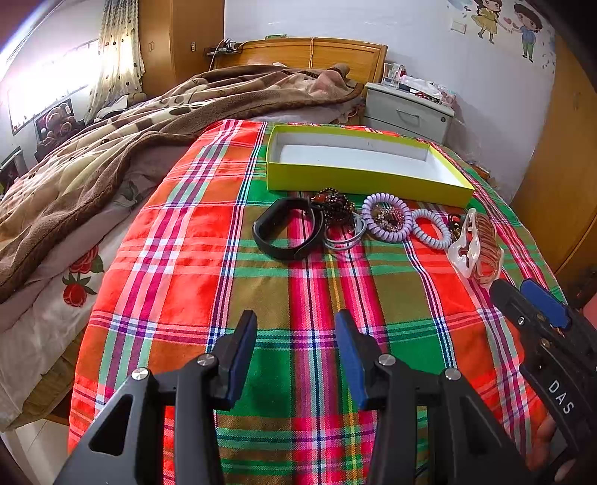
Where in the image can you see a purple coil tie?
(386, 219)

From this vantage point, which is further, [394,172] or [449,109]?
[449,109]

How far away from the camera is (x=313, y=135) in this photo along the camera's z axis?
327 millimetres

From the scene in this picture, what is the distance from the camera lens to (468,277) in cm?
15.2

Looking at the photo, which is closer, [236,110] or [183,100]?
[236,110]

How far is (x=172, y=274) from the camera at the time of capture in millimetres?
163

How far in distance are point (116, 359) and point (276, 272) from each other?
138mm

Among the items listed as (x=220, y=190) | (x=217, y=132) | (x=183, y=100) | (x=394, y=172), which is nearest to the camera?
(x=220, y=190)

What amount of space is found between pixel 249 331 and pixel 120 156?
0.486 meters

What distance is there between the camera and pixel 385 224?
0.678ft

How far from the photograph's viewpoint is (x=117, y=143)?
19.22 inches

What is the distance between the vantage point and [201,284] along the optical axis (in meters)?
0.159

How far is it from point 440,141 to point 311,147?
0.782m

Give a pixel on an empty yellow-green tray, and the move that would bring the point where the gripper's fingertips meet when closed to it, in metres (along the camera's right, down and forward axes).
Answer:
(358, 182), offset (0.070, -0.116, 0.106)

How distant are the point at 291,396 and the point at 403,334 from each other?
85mm

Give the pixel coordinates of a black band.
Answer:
[287, 228]

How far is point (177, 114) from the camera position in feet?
2.047

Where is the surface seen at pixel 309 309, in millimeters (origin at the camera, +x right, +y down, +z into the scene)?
(10, 35, 152)

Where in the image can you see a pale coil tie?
(431,228)

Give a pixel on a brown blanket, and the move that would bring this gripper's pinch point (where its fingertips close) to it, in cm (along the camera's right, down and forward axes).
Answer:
[131, 127], offset (-58.5, -49.8, 43.6)

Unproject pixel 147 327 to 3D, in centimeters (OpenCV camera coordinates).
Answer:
(-10.3, 4.9, 13.0)

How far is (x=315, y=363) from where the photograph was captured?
0.126 m
